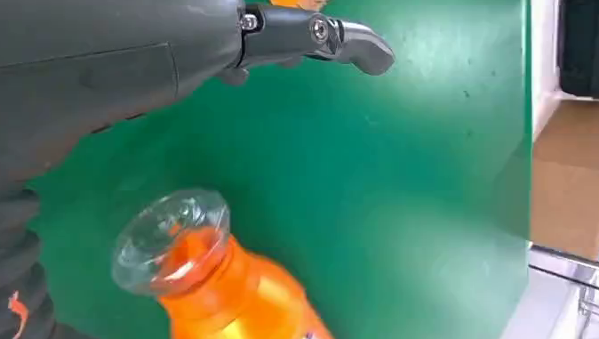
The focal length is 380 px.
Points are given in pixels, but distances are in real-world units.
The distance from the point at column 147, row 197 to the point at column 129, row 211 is 0.5 inches.
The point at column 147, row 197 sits 8.1 inches from the camera.
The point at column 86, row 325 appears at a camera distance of 7.7 inches.
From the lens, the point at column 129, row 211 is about 7.9 inches away.
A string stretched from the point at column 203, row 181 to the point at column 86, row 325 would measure 3.8 inches.
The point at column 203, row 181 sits 9.0 inches from the camera.
